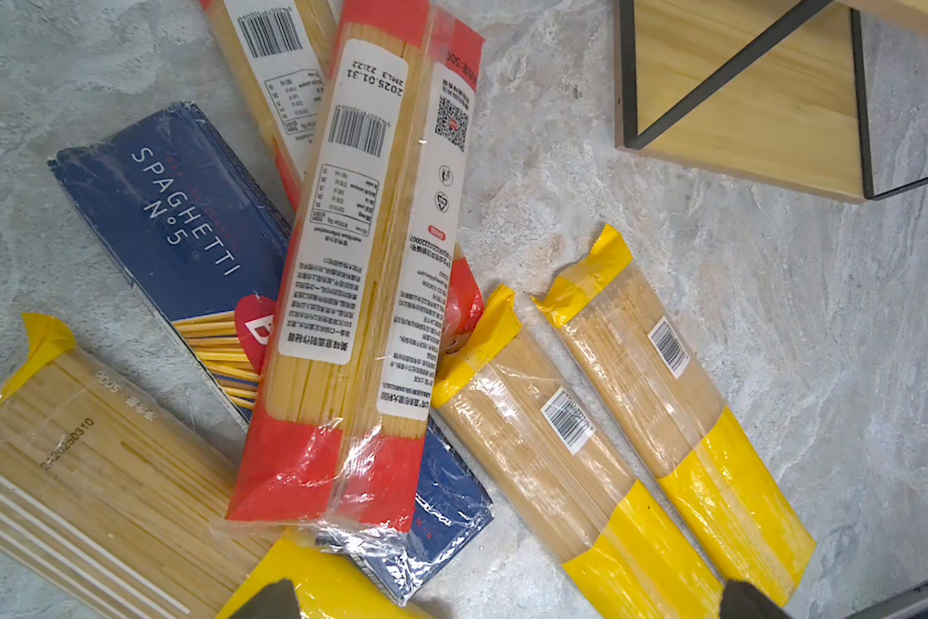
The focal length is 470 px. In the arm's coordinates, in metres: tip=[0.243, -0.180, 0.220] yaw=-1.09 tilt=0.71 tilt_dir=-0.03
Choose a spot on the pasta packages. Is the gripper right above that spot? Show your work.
Pasta packages: at (367, 249)
Where the gripper would land: (393, 471)
Error right in the picture ≈ -0.017 m
Error up in the picture ≈ 0.106 m
Picture right, in the arm's axes = (cos(yaw), sin(yaw)) = (cos(-1.09), sin(-1.09)) = (0.462, -0.887)
Picture up, in the arm's axes = (-sin(yaw), cos(yaw)) = (0.887, 0.462)
Move = error right × picture right + error up × picture up = -0.017 × (0.462, -0.887) + 0.106 × (0.887, 0.462) = (0.086, 0.064) m
Goal = tip + move = (0.243, -0.180) + (0.086, 0.064) = (0.329, -0.116) m
Distance to move = √(0.086² + 0.064²) = 0.107 m
Lined up (within 0.02 m)? 0.107 ≥ 0.02, so no
